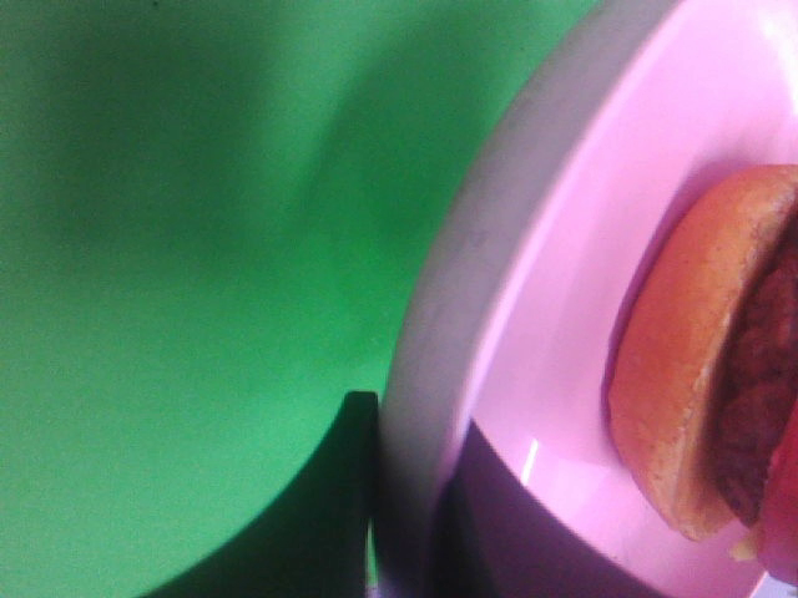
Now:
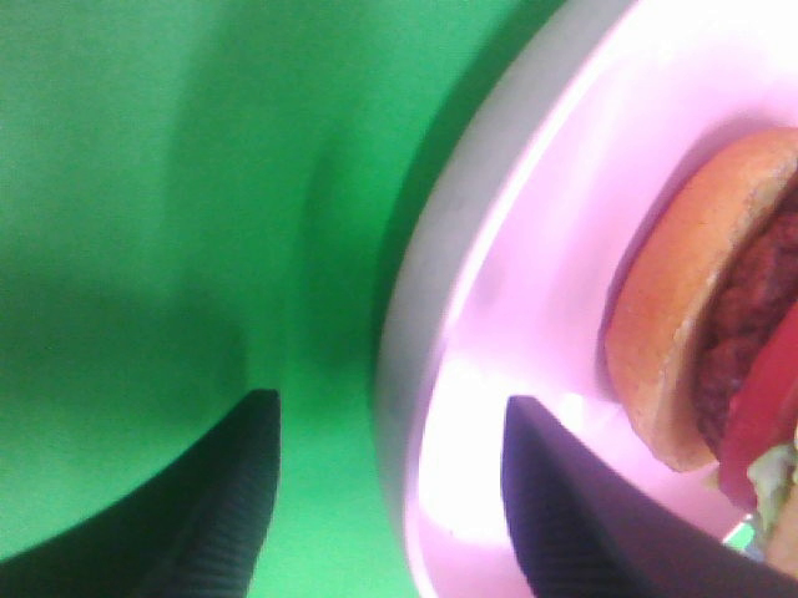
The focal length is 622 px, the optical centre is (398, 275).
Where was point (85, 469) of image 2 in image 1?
[47, 339]
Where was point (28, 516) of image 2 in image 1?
[1, 369]
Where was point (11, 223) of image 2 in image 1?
[19, 146]
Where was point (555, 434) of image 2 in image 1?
on the gripper
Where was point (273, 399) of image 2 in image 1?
on the gripper
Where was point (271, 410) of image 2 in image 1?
on the gripper
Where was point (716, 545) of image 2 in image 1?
on the gripper
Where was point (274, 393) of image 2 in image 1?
on the gripper
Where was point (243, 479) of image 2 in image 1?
on the gripper
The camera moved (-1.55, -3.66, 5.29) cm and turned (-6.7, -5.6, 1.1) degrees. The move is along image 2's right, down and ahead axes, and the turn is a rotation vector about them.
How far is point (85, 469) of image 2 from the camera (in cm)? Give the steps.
Same point in image 1: (47, 339)
Lens distortion: small
Corrected for the turn = (47, 339) rotated by (6.7, 5.6, -1.1) degrees = (125, 270)
Parallax in y = 270 - 469 = -199 px
Pixels from centre = 270 - 275 = -5 px
Depth = (focal length · move down - pixels from centre · move ahead) / parallax = (622 · (-3.66) - (-5) · 5.29) / (-199) = (-2276.52 - (-26.45)) / (-199) = -2250.07 / (-199) = 11.3 cm
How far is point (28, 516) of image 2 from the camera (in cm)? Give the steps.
Same point in image 1: (1, 369)
Lens distortion: small
Corrected for the turn = (1, 369) rotated by (6.7, 5.6, -1.1) degrees = (87, 299)
Parallax in y = 299 - 516 = -217 px
Pixels from centre = 299 - 275 = 24 px
Depth = (focal length · move down - pixels from centre · move ahead) / parallax = (622 · (-3.66) - 24 · 5.29) / (-217) = (-2276.52 - 126.96) / (-217) = -2403.48 / (-217) = 11.1 cm
